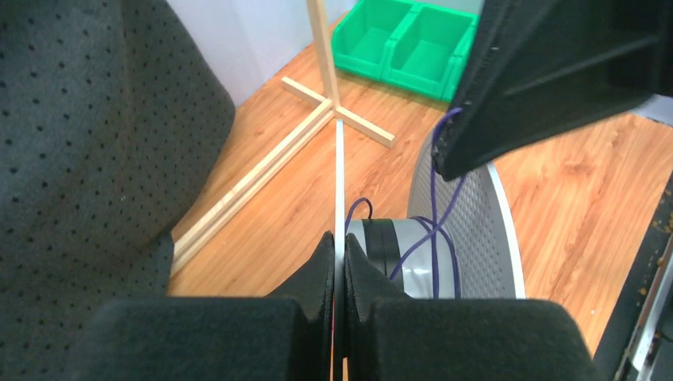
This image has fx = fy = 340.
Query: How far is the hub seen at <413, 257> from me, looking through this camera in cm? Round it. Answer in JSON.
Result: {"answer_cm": 18}
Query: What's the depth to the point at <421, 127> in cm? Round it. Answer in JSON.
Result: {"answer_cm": 62}
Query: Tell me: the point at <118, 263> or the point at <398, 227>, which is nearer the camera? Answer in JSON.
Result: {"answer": "point at <398, 227>"}
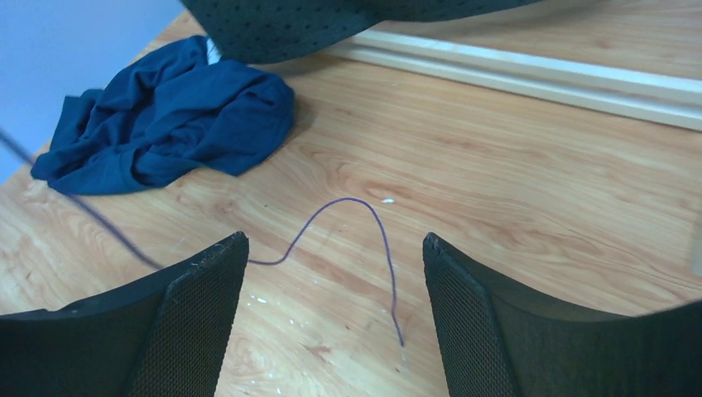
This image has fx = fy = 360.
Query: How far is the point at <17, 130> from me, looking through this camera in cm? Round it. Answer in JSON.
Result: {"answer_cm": 59}
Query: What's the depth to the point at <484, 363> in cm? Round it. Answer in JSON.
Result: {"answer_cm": 8}
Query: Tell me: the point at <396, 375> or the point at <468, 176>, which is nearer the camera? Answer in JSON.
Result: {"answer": "point at <396, 375>"}
